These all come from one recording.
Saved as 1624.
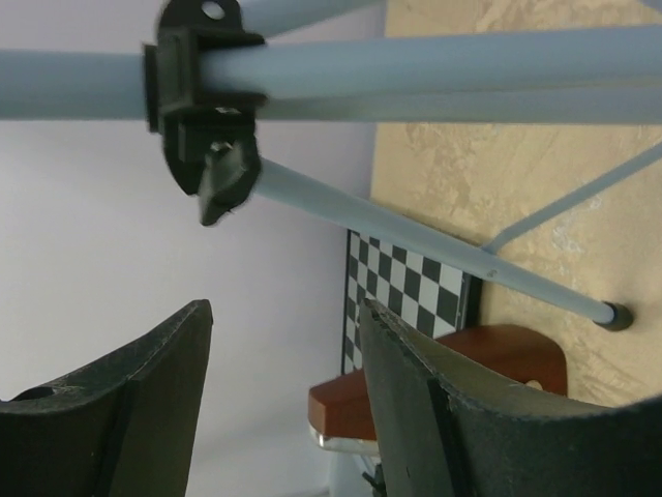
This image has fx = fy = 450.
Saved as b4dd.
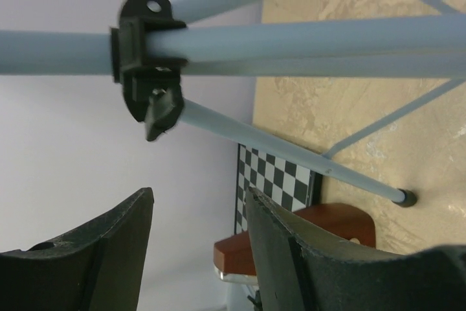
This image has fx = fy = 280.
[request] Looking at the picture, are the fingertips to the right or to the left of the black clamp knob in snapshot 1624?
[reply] right
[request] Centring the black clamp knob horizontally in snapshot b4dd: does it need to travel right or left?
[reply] right
